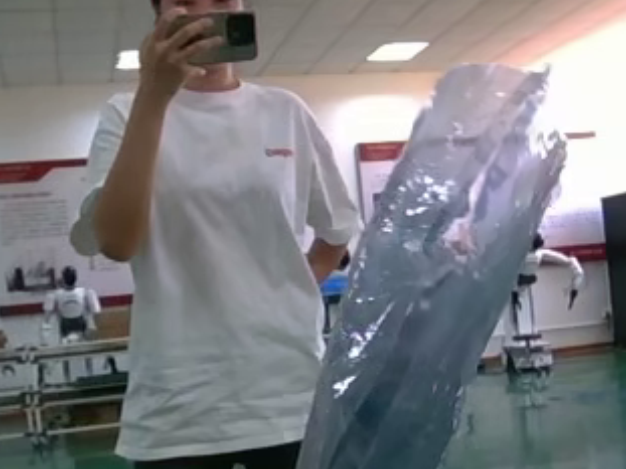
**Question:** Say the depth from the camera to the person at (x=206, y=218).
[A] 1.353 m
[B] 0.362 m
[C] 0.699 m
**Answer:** A

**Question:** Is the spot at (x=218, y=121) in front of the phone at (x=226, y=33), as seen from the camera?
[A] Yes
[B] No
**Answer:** B

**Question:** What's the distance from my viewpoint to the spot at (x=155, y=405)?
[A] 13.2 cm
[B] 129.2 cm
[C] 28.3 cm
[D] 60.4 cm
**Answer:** B

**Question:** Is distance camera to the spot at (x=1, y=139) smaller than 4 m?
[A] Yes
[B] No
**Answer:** B

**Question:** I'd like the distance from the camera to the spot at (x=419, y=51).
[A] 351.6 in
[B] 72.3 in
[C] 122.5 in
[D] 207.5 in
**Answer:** A

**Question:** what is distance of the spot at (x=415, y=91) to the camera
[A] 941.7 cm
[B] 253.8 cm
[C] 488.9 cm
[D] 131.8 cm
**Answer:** A

